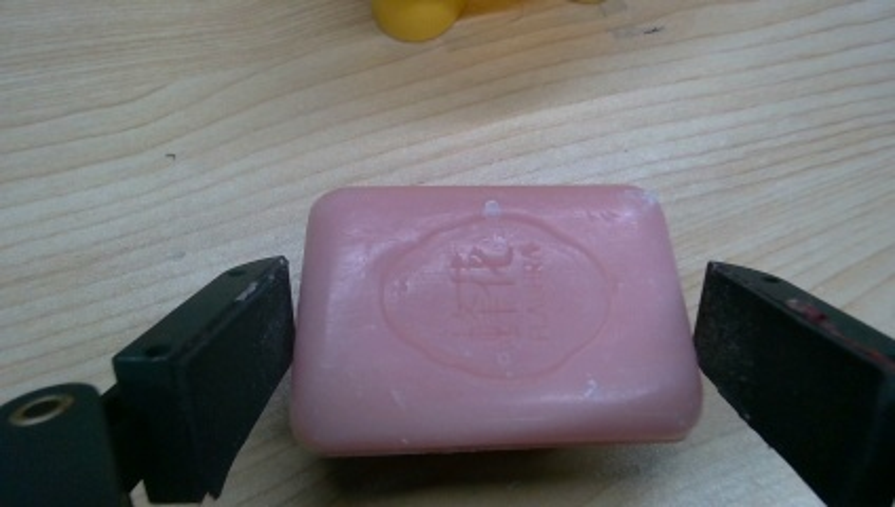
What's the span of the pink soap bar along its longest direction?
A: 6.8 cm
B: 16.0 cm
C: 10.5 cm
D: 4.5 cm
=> A
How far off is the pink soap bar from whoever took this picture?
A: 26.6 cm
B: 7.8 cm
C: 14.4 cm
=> B
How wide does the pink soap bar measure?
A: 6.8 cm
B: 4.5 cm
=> B
